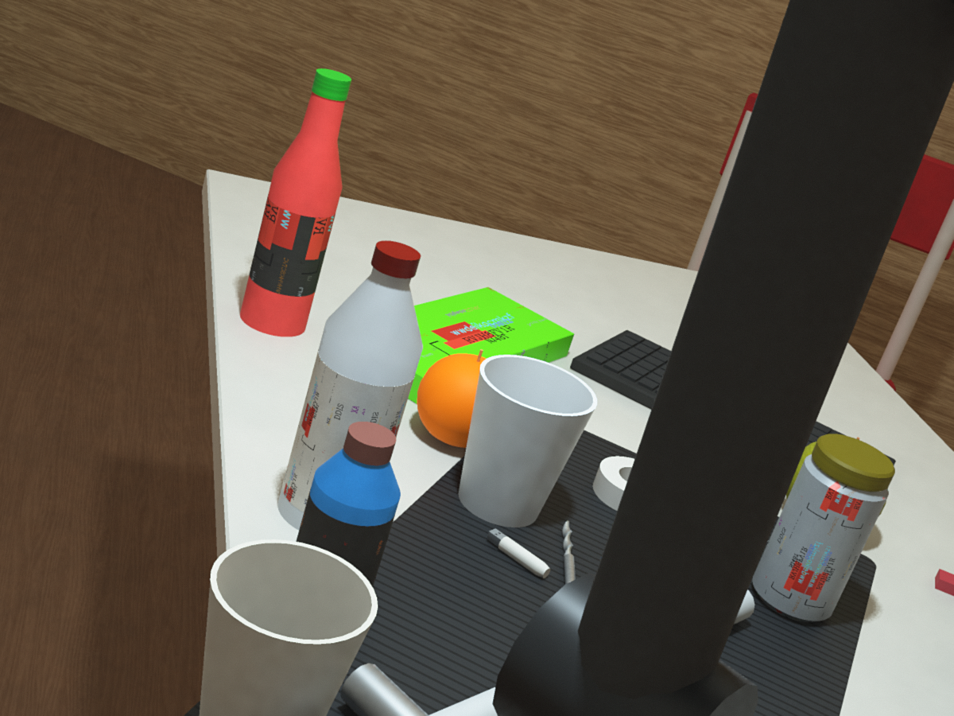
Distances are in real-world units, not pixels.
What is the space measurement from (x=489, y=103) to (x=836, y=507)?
2471mm

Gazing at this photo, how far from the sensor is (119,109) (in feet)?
12.046

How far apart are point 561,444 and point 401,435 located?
167 millimetres

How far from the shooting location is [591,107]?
127.24 inches

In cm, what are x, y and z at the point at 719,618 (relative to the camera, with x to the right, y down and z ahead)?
(8.6, 9.2, 48.0)

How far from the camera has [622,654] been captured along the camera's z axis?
0.488 m

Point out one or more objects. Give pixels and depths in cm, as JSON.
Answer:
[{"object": "jar", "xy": [823, 527], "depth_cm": 97.2}]

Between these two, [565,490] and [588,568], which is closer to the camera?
[588,568]

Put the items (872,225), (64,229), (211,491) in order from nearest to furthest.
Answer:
(872,225)
(211,491)
(64,229)

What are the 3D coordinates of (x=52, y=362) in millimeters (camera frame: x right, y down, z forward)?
(-803, 8, 2564)

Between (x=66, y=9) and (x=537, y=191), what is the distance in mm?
1387

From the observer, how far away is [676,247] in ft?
10.704

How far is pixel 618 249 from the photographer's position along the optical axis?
3314 mm

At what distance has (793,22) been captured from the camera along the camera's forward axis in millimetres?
398

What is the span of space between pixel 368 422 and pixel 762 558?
0.356m

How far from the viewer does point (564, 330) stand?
1.329m

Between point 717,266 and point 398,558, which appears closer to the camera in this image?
point 717,266

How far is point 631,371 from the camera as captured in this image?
1307 millimetres
